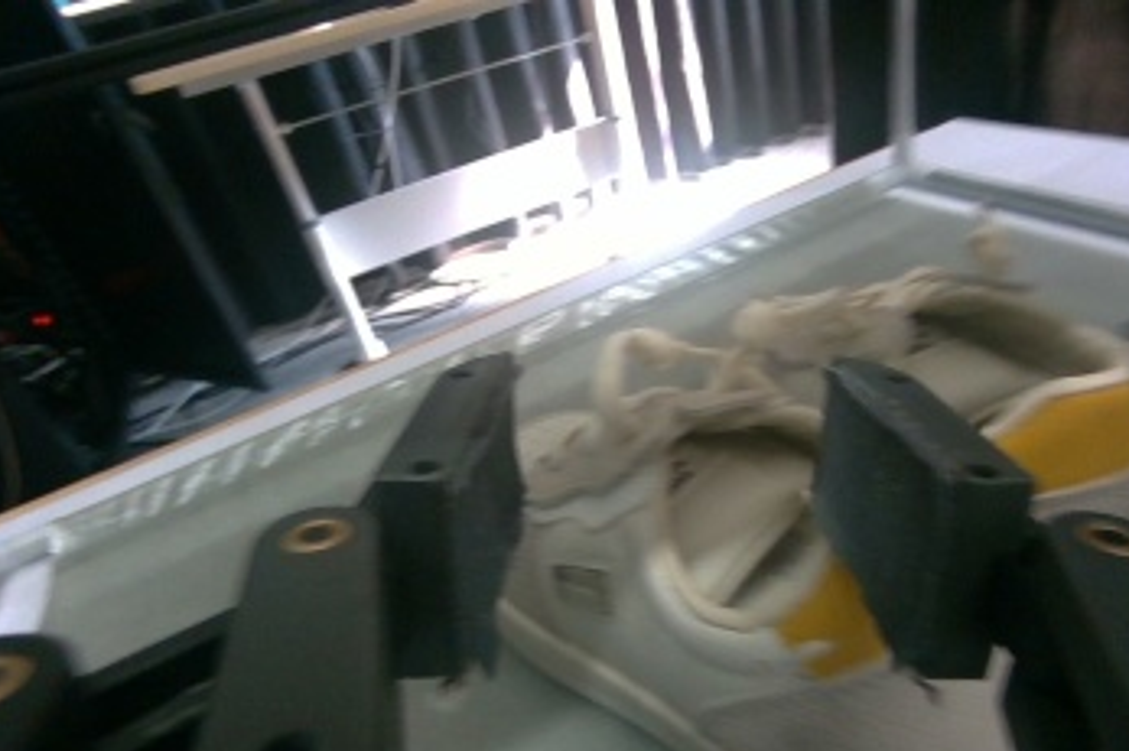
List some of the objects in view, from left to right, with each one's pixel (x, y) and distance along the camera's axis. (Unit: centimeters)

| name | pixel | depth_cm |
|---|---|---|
| white metal rack | [372, 232] | 155.5 |
| black curtain | [714, 82] | 221.4 |
| black curtain | [967, 63] | 151.2 |

